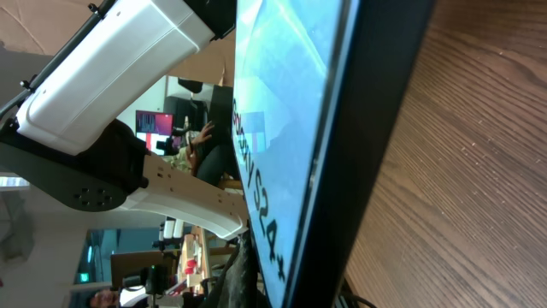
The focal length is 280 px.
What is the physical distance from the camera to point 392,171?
0.369 metres

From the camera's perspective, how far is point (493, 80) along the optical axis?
264 mm

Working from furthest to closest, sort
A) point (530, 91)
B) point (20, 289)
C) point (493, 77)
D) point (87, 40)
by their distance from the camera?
point (20, 289) > point (493, 77) > point (530, 91) > point (87, 40)

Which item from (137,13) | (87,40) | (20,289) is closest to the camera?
(137,13)

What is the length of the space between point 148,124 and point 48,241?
233.8cm

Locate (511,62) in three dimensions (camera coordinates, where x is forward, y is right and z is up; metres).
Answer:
(0.252, 0.221, 0.083)

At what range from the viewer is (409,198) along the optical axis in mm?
341

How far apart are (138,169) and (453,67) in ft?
1.205

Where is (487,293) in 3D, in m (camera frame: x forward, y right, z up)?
(0.255, 0.201, -0.130)

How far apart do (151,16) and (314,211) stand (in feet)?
0.638

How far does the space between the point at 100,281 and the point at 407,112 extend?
13.788 ft

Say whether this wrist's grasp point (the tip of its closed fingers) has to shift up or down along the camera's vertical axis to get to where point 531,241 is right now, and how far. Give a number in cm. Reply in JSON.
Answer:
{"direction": "down", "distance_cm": 3.9}

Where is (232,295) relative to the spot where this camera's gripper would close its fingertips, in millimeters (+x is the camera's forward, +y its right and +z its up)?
(-22, -10, -3)

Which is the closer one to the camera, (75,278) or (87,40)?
(87,40)

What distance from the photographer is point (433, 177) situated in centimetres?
31.3

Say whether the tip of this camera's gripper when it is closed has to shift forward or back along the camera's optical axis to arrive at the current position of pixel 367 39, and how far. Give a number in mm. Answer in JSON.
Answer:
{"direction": "back", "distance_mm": 60}

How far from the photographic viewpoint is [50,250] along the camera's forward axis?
3.418 m

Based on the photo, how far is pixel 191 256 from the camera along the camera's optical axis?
1.715 metres

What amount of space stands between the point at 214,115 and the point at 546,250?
344.7cm

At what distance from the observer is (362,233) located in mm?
412

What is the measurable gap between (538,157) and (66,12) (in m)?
0.883

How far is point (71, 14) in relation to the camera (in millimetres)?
648

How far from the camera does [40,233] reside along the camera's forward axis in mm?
3440

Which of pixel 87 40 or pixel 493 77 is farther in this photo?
pixel 493 77

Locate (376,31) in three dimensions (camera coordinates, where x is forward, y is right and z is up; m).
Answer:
(0.035, 0.013, 0.015)

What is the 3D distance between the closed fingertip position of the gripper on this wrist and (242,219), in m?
0.341

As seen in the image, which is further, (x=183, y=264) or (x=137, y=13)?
(x=183, y=264)
